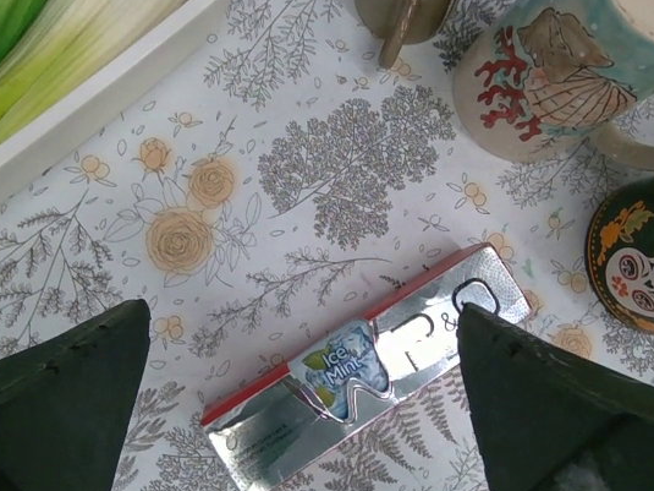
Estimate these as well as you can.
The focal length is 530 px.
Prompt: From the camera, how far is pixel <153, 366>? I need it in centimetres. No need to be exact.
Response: ~31 centimetres.

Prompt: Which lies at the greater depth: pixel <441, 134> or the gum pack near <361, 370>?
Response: Pixel <441, 134>.

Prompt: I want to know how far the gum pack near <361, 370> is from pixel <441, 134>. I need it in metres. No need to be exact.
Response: ~0.16 metres.

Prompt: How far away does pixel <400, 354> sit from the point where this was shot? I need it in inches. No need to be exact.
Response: ~11 inches.

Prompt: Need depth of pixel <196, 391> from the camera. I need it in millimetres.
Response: ~308 millimetres.

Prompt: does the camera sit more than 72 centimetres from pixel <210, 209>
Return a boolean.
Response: False

